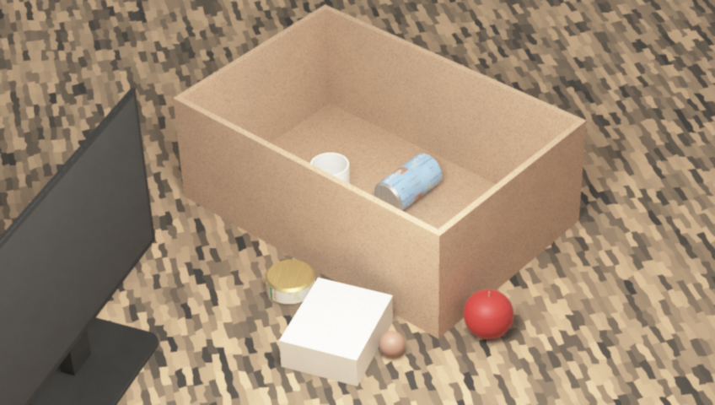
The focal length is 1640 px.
[request] From this vantage point, how far off is the can at (289, 281)?
[reply] 2.78 m
[request] How broad is the can at (289, 281)?
[reply] 0.08 m
[request] To pick up the box at (336, 332), how wide is it across?
[reply] 0.14 m
